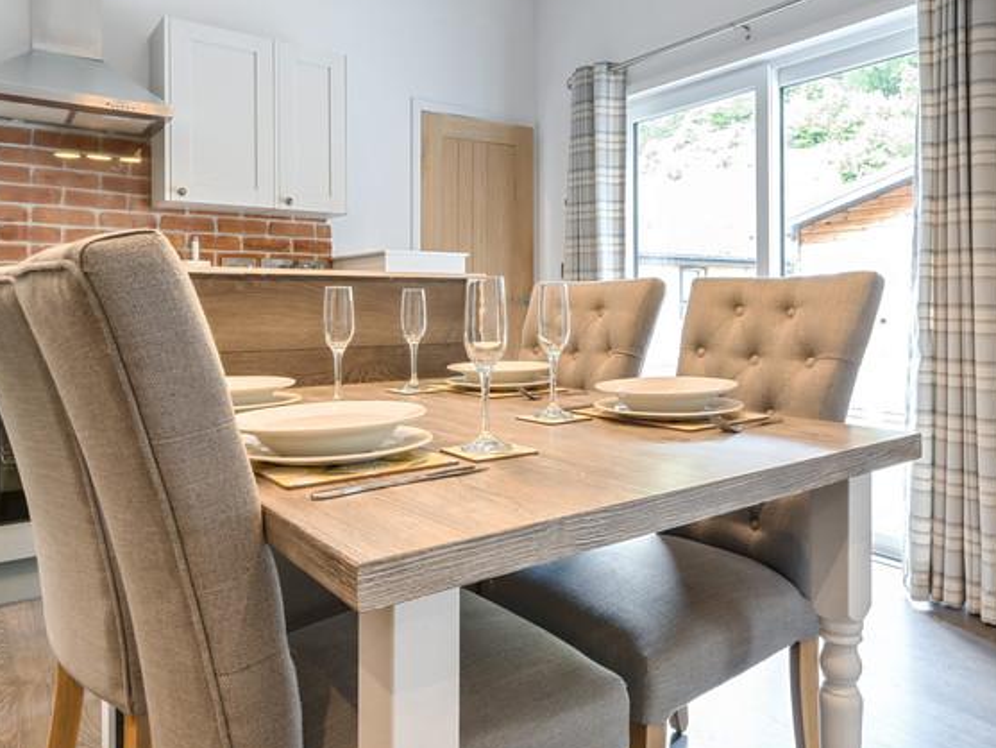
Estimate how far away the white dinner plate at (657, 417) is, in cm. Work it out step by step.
Edge pixels: (589, 413), (745, 408)
Physical size ≈ 26.2 cm
Size in the image = √((745 − 589)² + (413 − 408)²) = 156 px
Focal length ≈ 800 px
Distance = focal length × physical size ÷ size in the image = 800 × 26.2 ÷ 156 = 134.4 cm
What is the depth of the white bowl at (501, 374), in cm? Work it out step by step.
Edge pixels: (449, 377), (547, 374)
Physical size ≈ 22.4 cm
Size in the image = √((547 − 449)² + (377 − 374)²) = 98 px
Distance = focal length × physical size ÷ size in the image = 800 × 22.4 ÷ 98 = 182.9 cm
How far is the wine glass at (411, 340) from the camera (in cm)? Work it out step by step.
Edge pixels: (413, 286), (413, 394)
Physical size ≈ 19.4 cm
Size in the image = 394 − 286 = 108 px
Distance = focal length × physical size ÷ size in the image = 800 × 19.4 ÷ 108 = 143.7 cm
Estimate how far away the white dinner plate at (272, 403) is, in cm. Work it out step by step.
Edge pixels: (234, 407), (300, 396)
Physical size ≈ 13.0 cm
Size in the image = √((300 − 234)² + (407 − 396)²) = 67 px
Distance = focal length × physical size ÷ size in the image = 800 × 13.0 ÷ 67 = 155.2 cm
